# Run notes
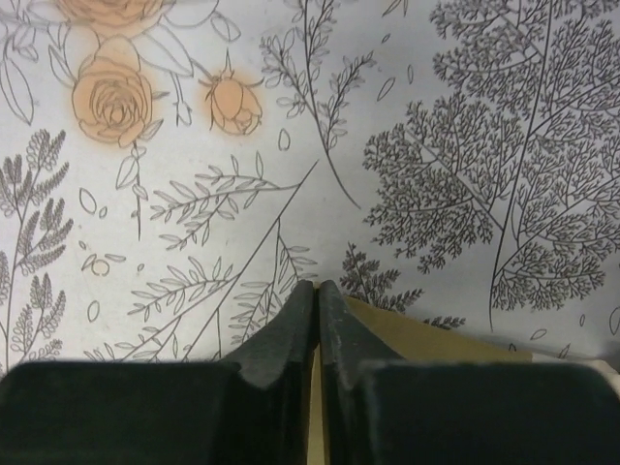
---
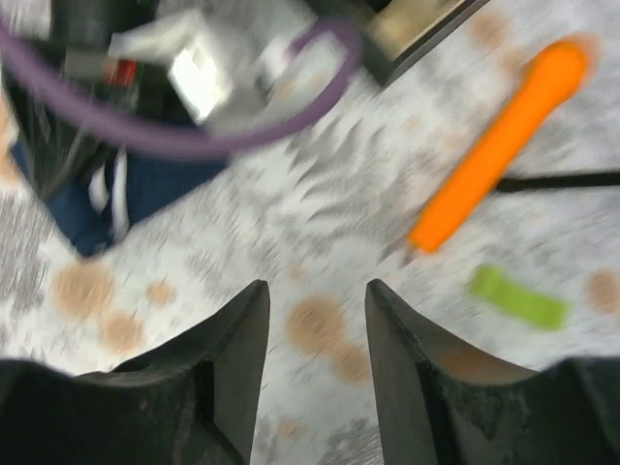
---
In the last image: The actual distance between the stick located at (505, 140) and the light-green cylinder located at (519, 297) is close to 0.131 m.
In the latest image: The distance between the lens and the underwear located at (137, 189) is 0.314 m.
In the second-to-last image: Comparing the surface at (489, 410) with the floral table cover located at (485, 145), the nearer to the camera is the surface at (489, 410).
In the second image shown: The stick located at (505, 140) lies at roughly 0.336 m from the camera.
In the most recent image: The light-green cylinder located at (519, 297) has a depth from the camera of 0.347 m.
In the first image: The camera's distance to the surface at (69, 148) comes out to 0.141 m.
